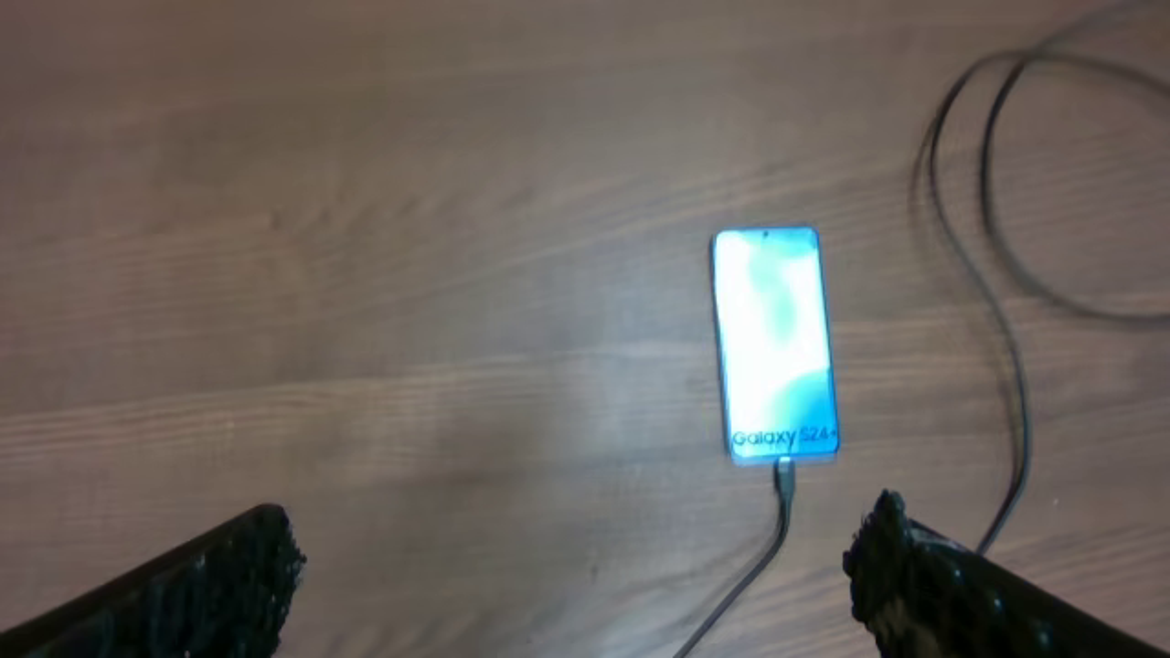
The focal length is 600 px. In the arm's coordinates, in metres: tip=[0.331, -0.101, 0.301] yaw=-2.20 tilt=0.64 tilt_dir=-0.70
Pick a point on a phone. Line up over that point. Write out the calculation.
Phone: at (765, 258)
Spot straight below the gripper: (560, 462)
Offset right in the image: about 0.140 m
Offset up in the image: about 0.139 m
Image right, in the arm's axes = (cos(yaw), sin(yaw)) = (cos(-2.20), sin(-2.20)) = (-0.589, -0.808)
Image up, in the arm's axes = (-sin(yaw), cos(yaw)) = (0.808, -0.589)
Move = offset right * image right + offset up * image up = 0.140 * (-0.589, -0.808) + 0.139 * (0.808, -0.589) = (0.030, -0.195) m
New position = tip + move = (0.331, -0.101) + (0.030, -0.195) = (0.361, -0.296) m
Length of the move = sqrt(0.030^2 + (-0.195)^2) = 0.197 m
Lined up already (within 0.02 m)? 0.197 >= 0.02, so no
